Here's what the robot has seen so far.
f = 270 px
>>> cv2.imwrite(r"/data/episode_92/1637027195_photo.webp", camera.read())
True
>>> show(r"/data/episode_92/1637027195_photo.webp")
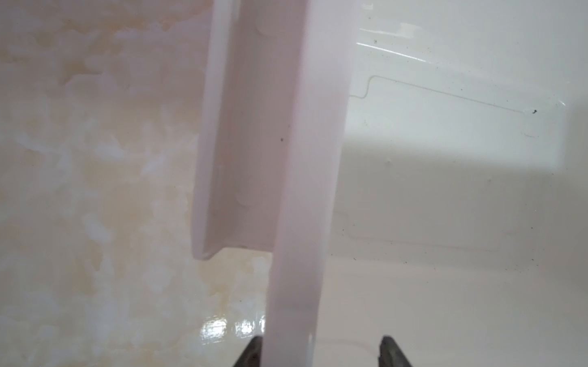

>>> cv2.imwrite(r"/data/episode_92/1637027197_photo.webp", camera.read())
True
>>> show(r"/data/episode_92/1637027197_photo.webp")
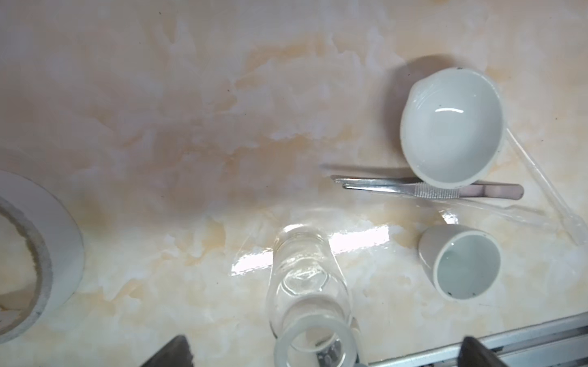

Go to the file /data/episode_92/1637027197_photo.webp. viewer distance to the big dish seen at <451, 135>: 16.4 centimetres.
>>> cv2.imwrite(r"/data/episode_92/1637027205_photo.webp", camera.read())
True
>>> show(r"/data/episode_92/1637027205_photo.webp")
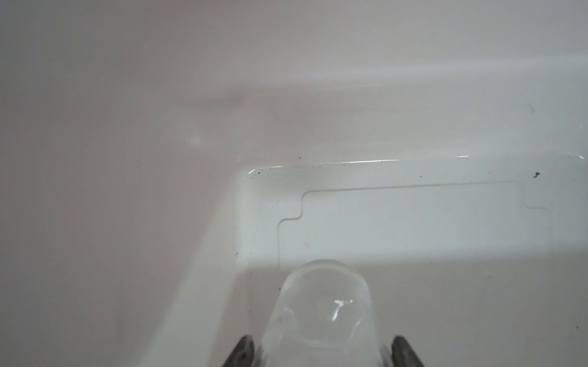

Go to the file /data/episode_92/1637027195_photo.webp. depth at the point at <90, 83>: 21.8 centimetres.
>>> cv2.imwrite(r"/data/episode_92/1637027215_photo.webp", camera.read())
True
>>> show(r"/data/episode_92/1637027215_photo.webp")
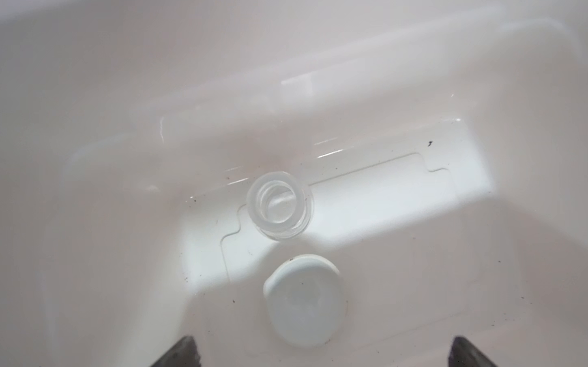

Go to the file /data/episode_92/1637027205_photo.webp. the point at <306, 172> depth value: 21.6 centimetres.
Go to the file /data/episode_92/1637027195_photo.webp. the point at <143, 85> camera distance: 22.2 centimetres.
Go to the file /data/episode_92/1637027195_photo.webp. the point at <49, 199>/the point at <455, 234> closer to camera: The point at <49, 199>.
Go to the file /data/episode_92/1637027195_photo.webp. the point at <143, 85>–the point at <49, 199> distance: 10.4 centimetres.
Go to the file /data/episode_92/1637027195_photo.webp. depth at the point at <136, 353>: 23.3 centimetres.
